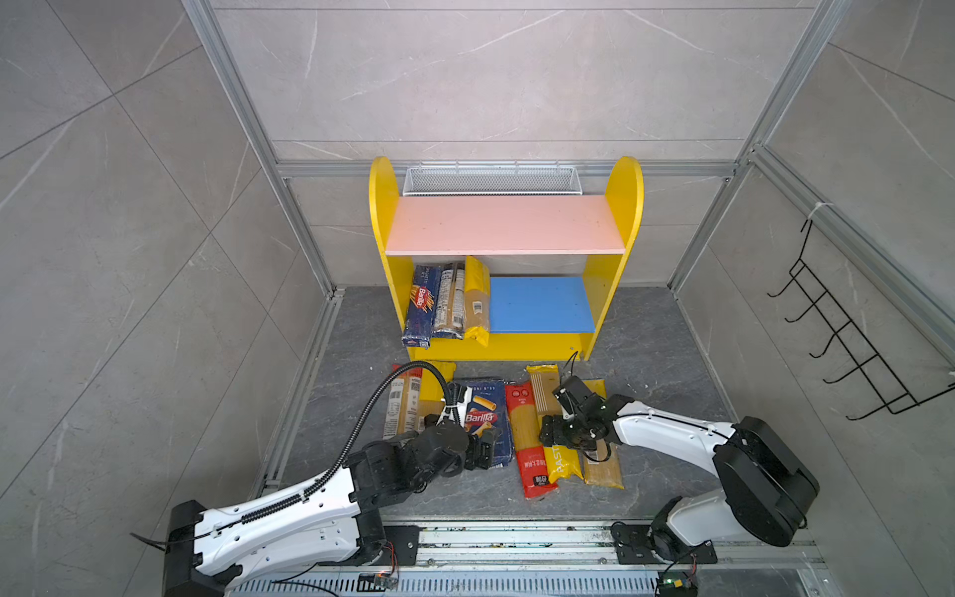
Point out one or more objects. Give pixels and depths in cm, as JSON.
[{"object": "blue Barilla spaghetti box", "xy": [420, 317], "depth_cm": 91.4}, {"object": "yellow shelf unit", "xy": [567, 250], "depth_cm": 73.2}, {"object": "aluminium base rail", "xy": [518, 558], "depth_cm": 74.1}]
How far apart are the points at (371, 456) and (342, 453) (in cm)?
4.0
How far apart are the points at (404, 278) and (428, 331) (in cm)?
19.8
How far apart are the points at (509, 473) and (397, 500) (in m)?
0.389
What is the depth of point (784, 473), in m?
0.463
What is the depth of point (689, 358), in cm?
105.4
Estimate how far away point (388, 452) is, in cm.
52.7
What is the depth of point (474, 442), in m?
0.621
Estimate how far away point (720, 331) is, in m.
1.102
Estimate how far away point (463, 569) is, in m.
0.727
